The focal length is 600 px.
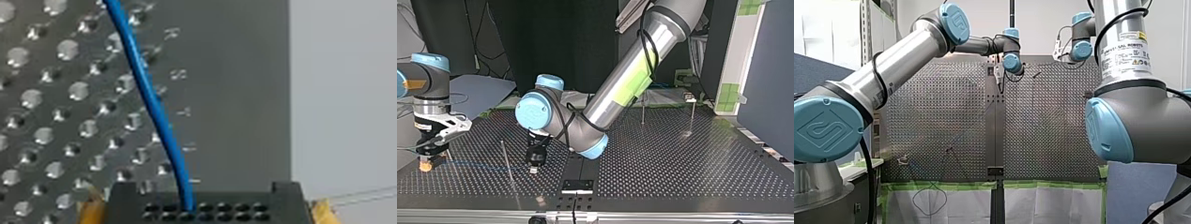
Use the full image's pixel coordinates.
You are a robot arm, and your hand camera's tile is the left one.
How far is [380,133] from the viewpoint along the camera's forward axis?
312 mm

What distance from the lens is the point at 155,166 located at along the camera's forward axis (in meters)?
0.28

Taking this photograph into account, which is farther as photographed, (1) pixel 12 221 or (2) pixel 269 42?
(1) pixel 12 221

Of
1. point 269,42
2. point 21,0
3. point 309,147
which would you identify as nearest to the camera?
point 21,0

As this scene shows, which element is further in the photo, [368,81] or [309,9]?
[368,81]

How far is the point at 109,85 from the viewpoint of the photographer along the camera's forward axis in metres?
0.26

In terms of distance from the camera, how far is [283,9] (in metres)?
0.25

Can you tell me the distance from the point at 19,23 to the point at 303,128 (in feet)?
0.47

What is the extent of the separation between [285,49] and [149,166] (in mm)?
84

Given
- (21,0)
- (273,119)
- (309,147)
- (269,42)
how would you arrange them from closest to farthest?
(21,0), (269,42), (273,119), (309,147)

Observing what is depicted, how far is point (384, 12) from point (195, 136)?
0.331 feet

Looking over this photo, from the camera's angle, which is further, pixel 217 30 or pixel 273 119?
pixel 273 119

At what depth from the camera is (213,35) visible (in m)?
0.25

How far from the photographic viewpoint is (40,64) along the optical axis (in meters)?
0.25

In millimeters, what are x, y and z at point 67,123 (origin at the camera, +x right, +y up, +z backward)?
(-58, -5, -265)

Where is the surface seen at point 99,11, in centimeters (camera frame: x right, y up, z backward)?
(-3.9, 4.0, -23.9)

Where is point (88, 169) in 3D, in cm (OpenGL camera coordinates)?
(-5.1, -2.7, -28.1)

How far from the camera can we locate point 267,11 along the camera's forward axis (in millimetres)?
249

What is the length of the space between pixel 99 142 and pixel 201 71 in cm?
5.8

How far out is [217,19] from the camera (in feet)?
0.81

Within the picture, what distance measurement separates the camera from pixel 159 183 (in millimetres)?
292

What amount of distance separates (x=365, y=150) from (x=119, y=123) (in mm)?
134

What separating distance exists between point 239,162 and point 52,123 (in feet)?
0.30
